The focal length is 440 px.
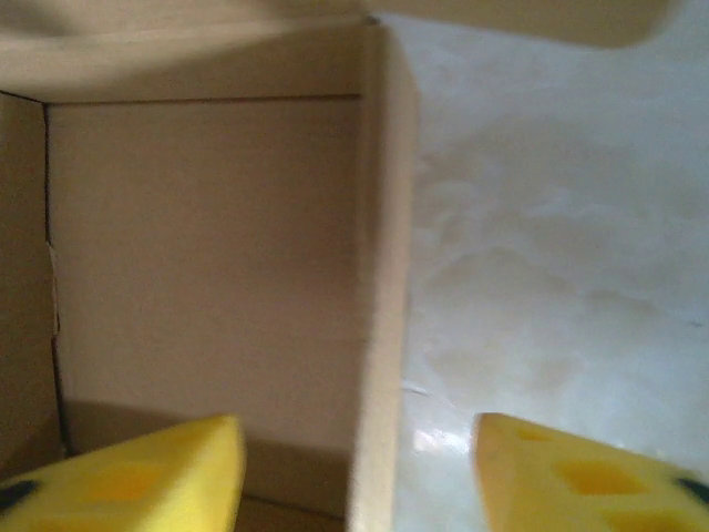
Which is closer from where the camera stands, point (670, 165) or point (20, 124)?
point (670, 165)

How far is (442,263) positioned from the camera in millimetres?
137

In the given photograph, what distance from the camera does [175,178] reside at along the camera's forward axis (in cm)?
15.9

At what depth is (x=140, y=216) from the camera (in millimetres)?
165

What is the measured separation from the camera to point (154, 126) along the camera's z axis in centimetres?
15.7

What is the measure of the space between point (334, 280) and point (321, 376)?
3.5 cm

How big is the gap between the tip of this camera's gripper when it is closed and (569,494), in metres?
0.045

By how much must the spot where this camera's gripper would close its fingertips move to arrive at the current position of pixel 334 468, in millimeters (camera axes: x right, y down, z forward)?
(-8, 36, 65)

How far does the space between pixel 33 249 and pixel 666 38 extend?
22.4cm

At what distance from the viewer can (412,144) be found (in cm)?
13.2

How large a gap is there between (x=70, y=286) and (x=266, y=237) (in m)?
0.093

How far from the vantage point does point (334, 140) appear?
0.141m

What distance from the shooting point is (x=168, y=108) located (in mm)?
155

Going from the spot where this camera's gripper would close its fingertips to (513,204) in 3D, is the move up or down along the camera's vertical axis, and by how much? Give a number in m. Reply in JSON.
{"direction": "up", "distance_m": 0.055}

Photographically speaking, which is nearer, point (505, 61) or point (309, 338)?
point (505, 61)

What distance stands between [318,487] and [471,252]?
0.337 ft

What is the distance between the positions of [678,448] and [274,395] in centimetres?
12.9

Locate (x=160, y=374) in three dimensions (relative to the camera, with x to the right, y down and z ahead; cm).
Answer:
(-7.8, 4.1, 17.3)

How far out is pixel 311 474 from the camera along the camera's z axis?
0.528 feet

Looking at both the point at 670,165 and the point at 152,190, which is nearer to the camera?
the point at 670,165

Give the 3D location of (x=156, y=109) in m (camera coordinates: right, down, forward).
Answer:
(-0.071, -0.058, 0.156)

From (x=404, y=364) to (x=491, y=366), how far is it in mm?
28

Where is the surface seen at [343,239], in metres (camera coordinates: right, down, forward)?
(-0.004, -0.010, 0.144)

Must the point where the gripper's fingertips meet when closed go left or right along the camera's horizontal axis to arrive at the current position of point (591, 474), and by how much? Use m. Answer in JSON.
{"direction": "right", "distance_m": 0.038}

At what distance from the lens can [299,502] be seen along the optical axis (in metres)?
0.164
